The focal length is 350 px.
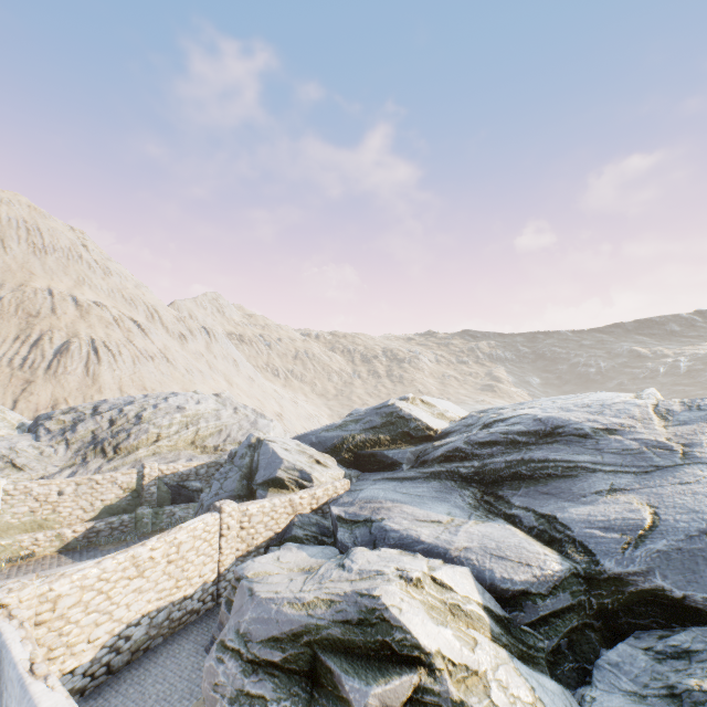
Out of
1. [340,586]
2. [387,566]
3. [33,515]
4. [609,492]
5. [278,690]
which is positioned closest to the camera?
[278,690]

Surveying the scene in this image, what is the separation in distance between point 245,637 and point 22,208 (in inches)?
4151

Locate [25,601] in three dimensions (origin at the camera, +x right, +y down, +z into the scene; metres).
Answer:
(-6.90, 5.23, 7.45)

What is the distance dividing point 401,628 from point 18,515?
1831 centimetres

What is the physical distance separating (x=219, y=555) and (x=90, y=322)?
6077 cm

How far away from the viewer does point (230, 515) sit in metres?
12.6

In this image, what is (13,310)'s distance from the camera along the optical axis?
52.8 m

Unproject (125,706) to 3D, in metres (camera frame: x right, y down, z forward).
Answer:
(-5.35, 8.28, 8.30)

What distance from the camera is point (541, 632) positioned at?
8.20 meters

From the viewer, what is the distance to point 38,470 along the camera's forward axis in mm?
20203

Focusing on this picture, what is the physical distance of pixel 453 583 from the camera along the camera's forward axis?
809 centimetres

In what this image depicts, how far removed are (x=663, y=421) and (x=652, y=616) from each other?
25.1ft

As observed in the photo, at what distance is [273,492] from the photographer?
613 inches

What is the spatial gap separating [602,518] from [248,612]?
30.7ft

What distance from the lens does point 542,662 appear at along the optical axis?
25.9 ft

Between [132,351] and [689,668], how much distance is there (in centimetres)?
6605

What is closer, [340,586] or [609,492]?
[340,586]

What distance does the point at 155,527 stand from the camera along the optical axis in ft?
59.6

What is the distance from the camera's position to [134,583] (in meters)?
9.73

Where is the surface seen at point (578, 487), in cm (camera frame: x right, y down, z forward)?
(727, 434, 1143)

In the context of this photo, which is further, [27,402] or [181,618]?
[27,402]

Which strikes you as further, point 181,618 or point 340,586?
point 181,618

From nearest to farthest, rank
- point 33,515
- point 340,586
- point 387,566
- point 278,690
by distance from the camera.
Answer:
point 278,690 < point 340,586 < point 387,566 < point 33,515
